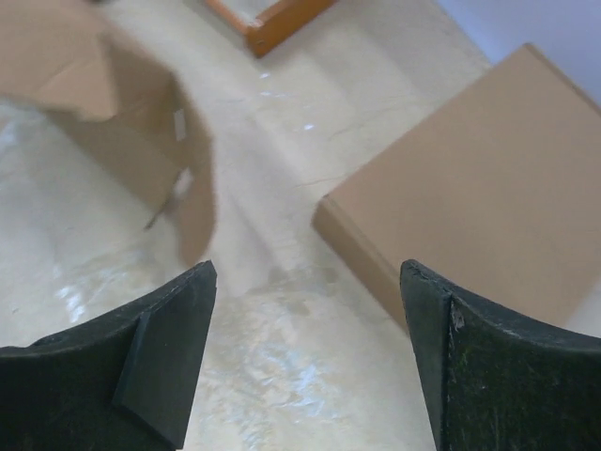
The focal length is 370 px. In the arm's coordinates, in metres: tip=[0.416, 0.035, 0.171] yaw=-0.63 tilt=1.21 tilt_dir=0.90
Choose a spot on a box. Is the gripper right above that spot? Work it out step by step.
Box: at (485, 194)
Going straight down, the gripper lands at: (283, 311)
Gap right in the image ≈ 0.153 m
Gap up in the image ≈ 0.084 m
Image right, in the arm's axes = (cos(yaw), sin(yaw)) = (cos(-0.63), sin(-0.63)) = (0.808, -0.589)
Image up, in the arm's axes = (-sin(yaw), cos(yaw)) = (0.589, 0.808)
Move = gap right × image right + gap up × image up = 0.153 × (0.808, -0.589) + 0.084 × (0.589, 0.808) = (0.173, -0.022) m
Target = tip + move = (0.416, 0.035) + (0.173, -0.022) = (0.589, 0.013) m
Distance to move = √(0.173² + (-0.022)²) = 0.174 m
Lined up (within 0.02 m)? 0.174 ≥ 0.02, so no
